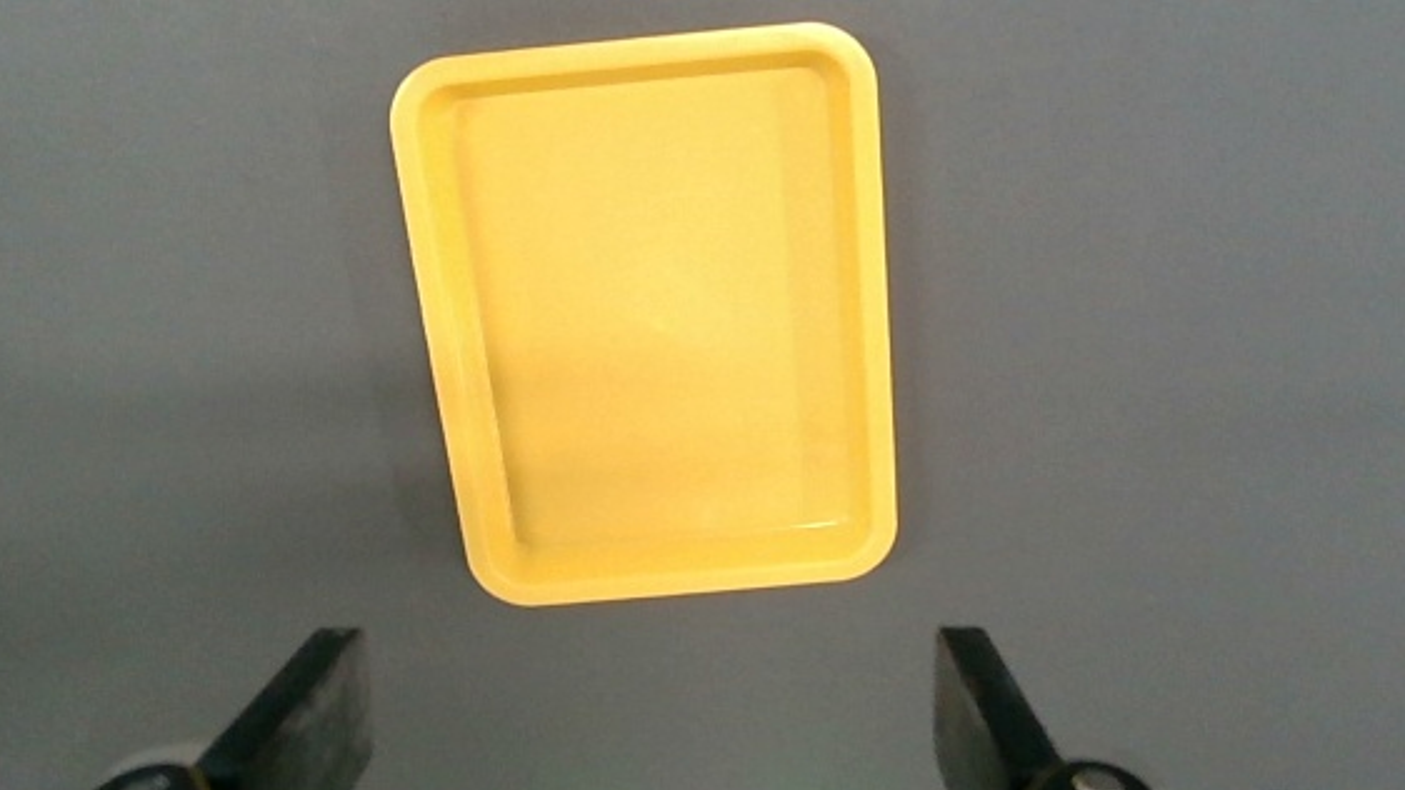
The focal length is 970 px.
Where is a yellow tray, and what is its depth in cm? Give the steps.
Location: (648, 216)
Edges: (628, 42), (677, 592)
Apparent size = sqrt((677 - 628)^2 + (592 - 42)^2) = 552 px
True size ≈ 33.0 cm
Depth = focal length * true size / apparent size = 970 * 33.0 / 552 = 58.0 cm
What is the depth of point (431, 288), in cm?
55.0
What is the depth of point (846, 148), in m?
0.54
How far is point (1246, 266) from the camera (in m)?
0.57
